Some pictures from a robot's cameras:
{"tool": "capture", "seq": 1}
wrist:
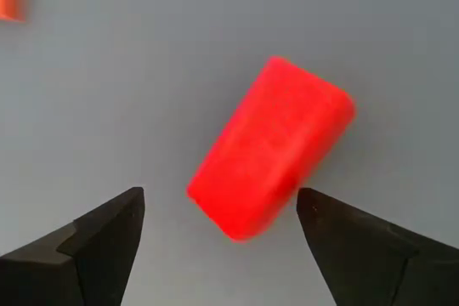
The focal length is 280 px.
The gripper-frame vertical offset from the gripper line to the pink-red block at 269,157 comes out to 0.020 m up.
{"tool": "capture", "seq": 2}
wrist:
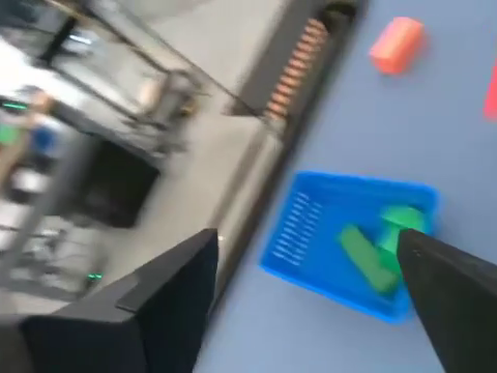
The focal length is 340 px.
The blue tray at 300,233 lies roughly 0.267 m from the fingertips.
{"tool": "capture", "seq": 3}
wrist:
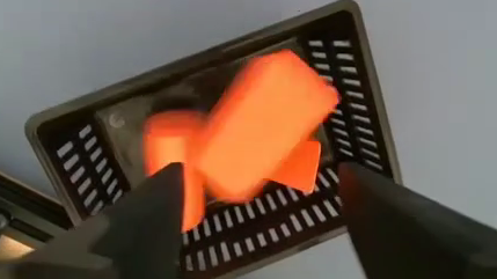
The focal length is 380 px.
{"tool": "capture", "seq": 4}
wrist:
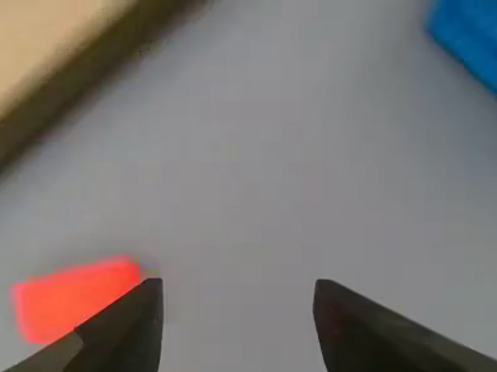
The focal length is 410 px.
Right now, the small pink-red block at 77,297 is 0.114 m from the gripper tips.
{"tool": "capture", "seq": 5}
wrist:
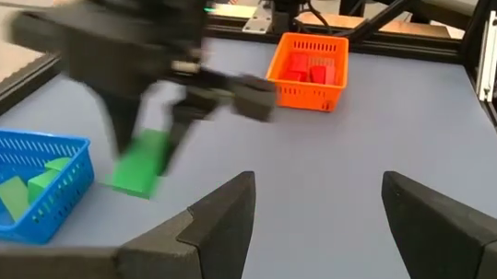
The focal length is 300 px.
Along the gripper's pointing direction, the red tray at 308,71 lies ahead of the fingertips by 0.428 m.
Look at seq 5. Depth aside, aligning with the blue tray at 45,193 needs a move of 0.244 m to the left and 0.091 m down.
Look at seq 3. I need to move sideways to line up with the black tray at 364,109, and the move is 0.058 m to the right.
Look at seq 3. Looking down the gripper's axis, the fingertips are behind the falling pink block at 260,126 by 0.055 m.
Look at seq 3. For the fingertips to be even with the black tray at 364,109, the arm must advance 0.083 m.
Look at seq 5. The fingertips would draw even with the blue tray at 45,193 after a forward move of 0.147 m.
